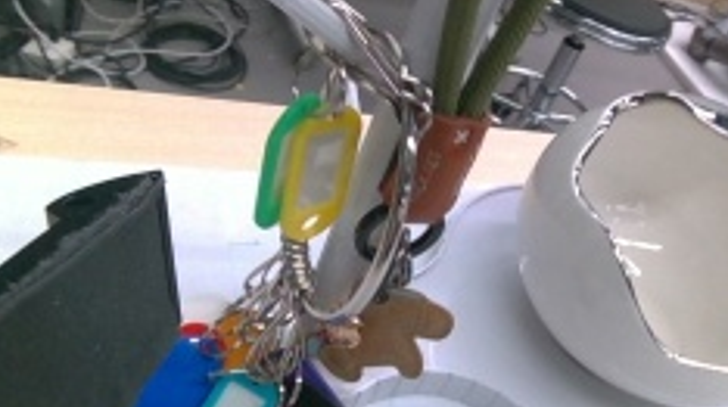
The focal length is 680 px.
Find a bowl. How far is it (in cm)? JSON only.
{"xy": [670, 237], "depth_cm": 33.8}
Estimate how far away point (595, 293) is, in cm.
24.8
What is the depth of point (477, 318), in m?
0.294
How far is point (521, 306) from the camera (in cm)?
31.0
